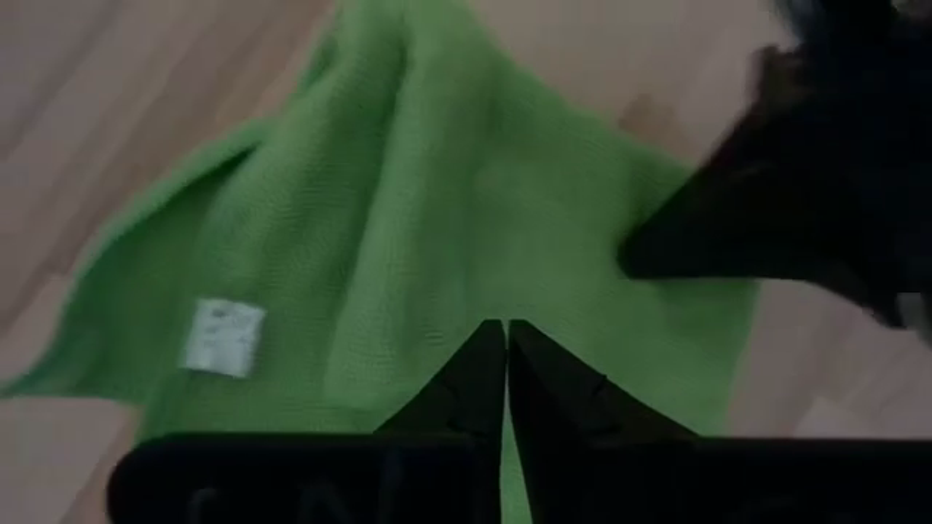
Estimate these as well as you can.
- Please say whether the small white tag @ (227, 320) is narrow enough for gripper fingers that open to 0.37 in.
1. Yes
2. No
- 2
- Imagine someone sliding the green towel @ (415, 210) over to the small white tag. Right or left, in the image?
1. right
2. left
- 2
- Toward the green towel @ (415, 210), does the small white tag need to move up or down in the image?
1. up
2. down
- 1
